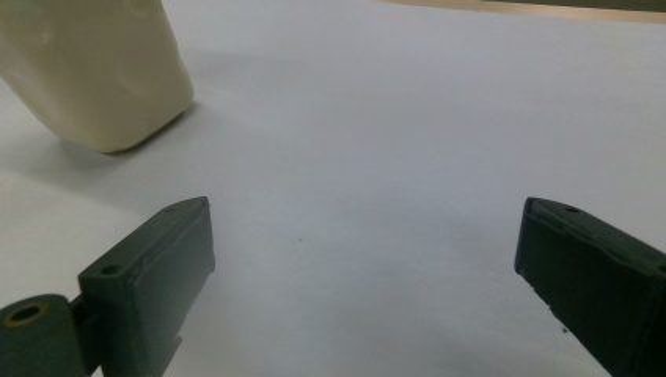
<question>From where this photo was taken, how far away is the spot at pixel x=597, y=157? Reply in plain English.</question>
<answer>The photo places the spot at pixel x=597, y=157 at a depth of 0.181 m.</answer>
<question>Give me the range from the camera to the spot at pixel x=613, y=195. Reply in plain English.</question>
<answer>In this image, the depth of the spot at pixel x=613, y=195 is roughly 0.161 m.</answer>
<question>Estimate how far from the lens the spot at pixel x=366, y=57 is. Reply in plain English.</question>
<answer>The camera sees the spot at pixel x=366, y=57 at a depth of 0.289 m.</answer>
